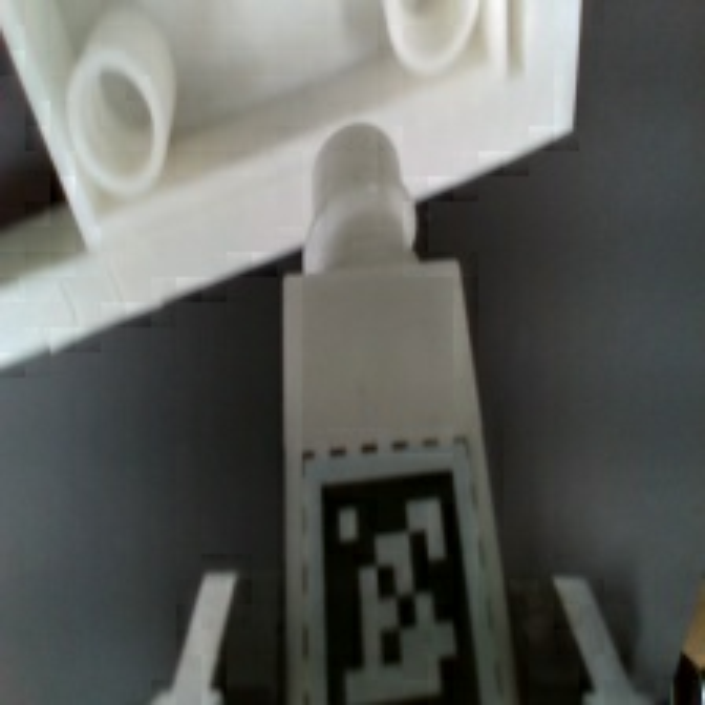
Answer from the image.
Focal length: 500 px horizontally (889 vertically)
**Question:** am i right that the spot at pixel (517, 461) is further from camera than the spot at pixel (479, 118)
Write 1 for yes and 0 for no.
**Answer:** 1

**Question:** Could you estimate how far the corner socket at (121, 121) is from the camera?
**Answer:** 19.0 cm.

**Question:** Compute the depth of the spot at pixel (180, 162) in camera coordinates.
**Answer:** 19.7 cm.

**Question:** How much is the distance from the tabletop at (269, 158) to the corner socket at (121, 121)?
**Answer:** 5.7 cm.

